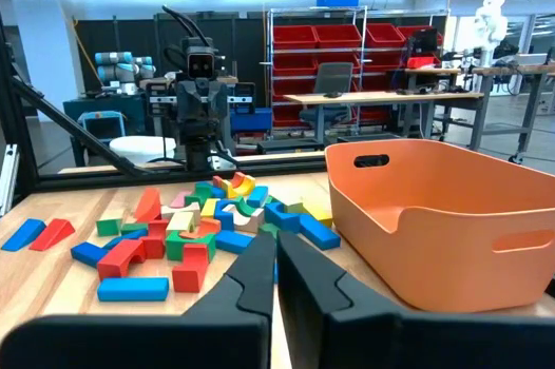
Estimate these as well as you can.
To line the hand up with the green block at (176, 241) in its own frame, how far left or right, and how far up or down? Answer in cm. Left: 9.3 cm, then down: 16.5 cm.
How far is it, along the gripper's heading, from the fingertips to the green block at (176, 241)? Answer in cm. 28.6 cm.
